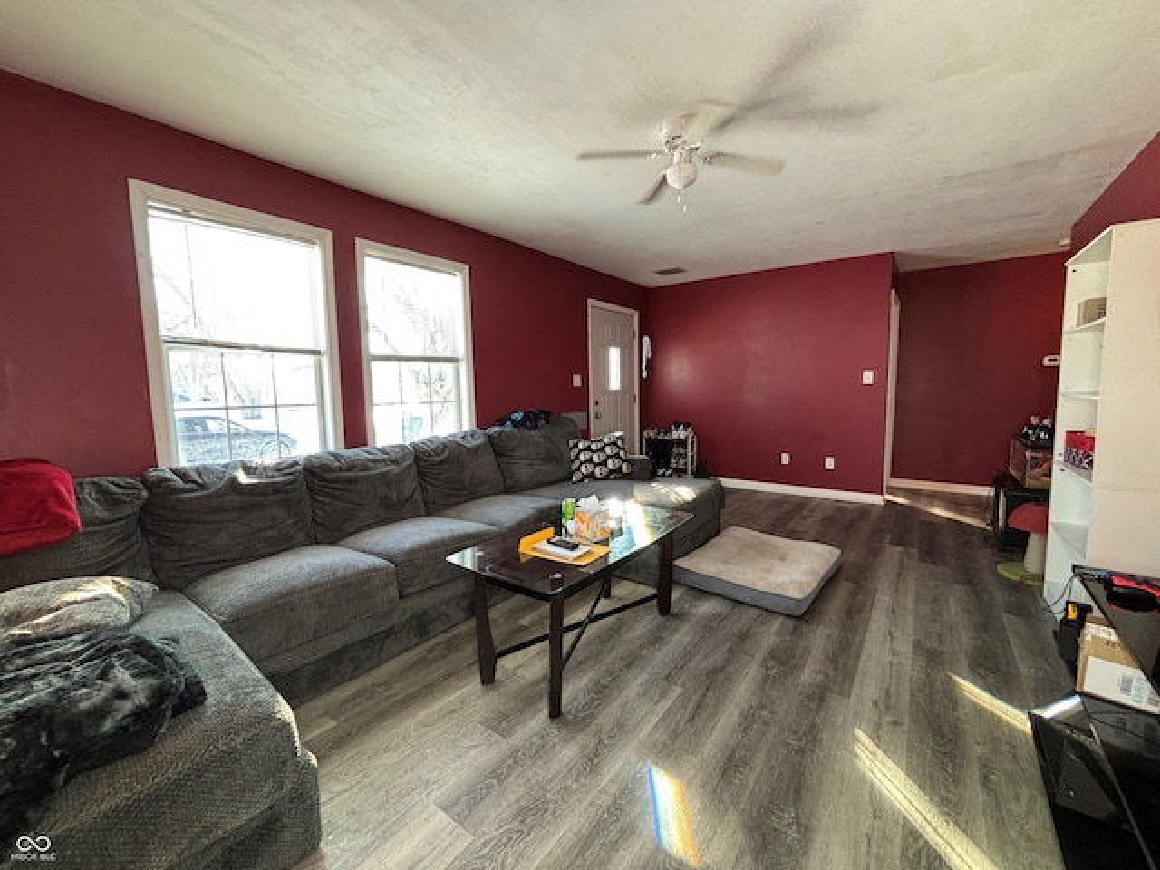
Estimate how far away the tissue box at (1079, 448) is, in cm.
240.2
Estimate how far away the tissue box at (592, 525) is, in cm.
226.8
